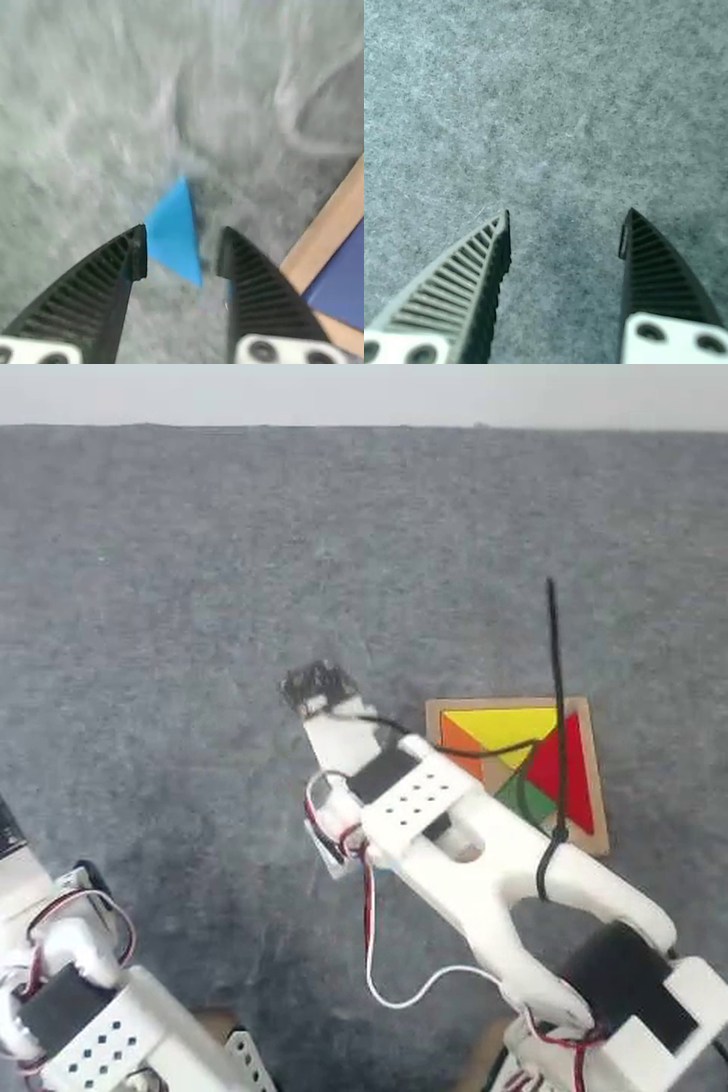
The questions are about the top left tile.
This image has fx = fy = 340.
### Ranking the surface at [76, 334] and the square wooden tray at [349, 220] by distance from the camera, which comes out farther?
Comparing the square wooden tray at [349, 220] and the surface at [76, 334], the more distant object is the square wooden tray at [349, 220].

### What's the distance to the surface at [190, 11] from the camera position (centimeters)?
The surface at [190, 11] has a depth from the camera of 11.8 centimeters.

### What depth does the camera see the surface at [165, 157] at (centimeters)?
From where the picture was taken, the surface at [165, 157] is about 13.3 centimeters away.

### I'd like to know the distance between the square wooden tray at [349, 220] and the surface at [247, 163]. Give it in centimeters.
A string stretched from the square wooden tray at [349, 220] to the surface at [247, 163] would measure 4.2 centimeters.

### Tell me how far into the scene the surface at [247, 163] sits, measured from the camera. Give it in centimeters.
In camera coordinates, the surface at [247, 163] has a depth of 13.4 centimeters.

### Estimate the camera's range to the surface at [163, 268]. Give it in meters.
The camera is separated from the surface at [163, 268] by 0.148 meters.

